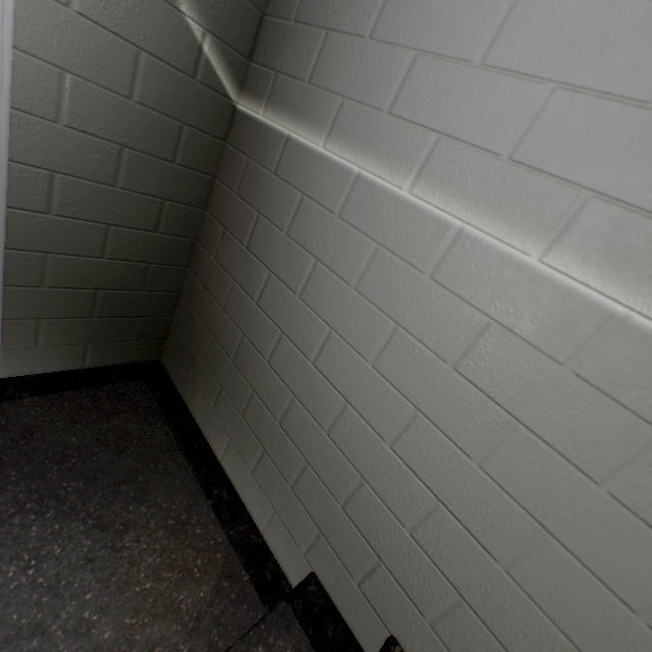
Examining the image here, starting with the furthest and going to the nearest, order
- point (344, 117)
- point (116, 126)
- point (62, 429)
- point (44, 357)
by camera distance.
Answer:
point (44, 357) → point (62, 429) → point (116, 126) → point (344, 117)

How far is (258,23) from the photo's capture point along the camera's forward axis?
1.33 metres

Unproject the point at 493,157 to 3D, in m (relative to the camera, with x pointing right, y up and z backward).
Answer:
(0.42, 0.42, -0.81)

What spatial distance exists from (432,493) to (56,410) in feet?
5.46

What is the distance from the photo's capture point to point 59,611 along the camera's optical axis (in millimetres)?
1009

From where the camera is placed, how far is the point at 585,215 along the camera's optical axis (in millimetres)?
702

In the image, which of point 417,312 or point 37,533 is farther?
point 37,533

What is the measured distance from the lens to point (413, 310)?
0.96 m

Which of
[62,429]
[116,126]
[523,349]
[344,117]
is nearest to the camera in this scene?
[523,349]

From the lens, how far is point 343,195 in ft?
3.63

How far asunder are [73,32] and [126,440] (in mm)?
1566

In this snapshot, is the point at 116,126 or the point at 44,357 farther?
the point at 44,357

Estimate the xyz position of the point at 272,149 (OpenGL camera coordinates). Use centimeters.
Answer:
(-22, 72, -132)

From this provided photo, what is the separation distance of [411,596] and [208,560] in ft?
2.60

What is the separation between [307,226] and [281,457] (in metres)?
0.94

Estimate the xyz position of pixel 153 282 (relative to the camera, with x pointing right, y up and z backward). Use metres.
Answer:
(-0.91, 0.23, -1.72)

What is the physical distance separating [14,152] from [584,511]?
195 centimetres

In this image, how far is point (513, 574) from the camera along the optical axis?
0.82 meters

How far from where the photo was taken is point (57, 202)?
126 centimetres

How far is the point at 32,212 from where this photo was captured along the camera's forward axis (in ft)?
4.04

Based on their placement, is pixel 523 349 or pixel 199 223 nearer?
pixel 523 349

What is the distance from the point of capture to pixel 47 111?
1097 mm

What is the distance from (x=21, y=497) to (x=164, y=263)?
1.11m
